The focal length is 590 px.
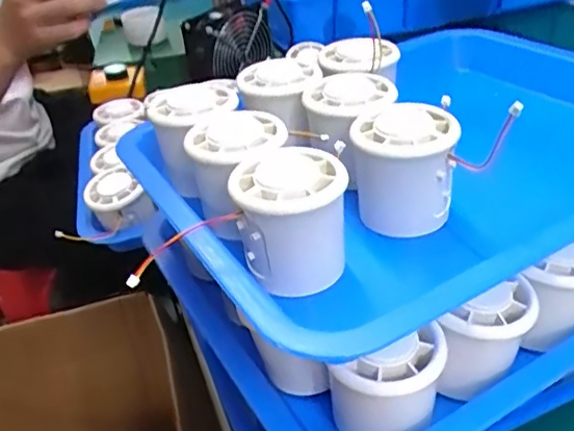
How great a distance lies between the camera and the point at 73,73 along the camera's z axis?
1976 millimetres

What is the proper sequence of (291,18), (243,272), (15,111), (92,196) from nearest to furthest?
(243,272) < (92,196) < (291,18) < (15,111)

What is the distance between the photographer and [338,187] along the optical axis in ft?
0.91

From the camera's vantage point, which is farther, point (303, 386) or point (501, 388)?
point (303, 386)

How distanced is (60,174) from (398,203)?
78.5cm

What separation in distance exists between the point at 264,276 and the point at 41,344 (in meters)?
0.78

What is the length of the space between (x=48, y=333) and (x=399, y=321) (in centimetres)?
82.4

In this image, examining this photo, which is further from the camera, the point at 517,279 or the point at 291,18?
the point at 291,18

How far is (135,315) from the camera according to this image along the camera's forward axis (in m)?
0.96

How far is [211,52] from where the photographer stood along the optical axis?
773 millimetres

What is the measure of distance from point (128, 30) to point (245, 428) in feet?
2.77

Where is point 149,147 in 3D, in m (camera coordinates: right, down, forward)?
(-0.095, -0.047, 0.408)

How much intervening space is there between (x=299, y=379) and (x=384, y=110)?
15.7cm

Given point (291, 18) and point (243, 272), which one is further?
point (291, 18)

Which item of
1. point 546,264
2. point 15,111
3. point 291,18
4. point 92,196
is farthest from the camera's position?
point 15,111

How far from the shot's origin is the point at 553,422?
13.62 inches

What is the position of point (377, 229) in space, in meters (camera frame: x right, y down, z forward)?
(0.052, 0.008, 0.339)

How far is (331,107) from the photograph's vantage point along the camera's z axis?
0.36m

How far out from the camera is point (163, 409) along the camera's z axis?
1116 millimetres

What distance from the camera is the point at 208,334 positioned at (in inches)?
14.18

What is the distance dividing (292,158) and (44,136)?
919 millimetres

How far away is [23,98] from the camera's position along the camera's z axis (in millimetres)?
1097

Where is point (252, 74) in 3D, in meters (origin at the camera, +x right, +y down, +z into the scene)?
(-0.024, -0.099, 0.417)
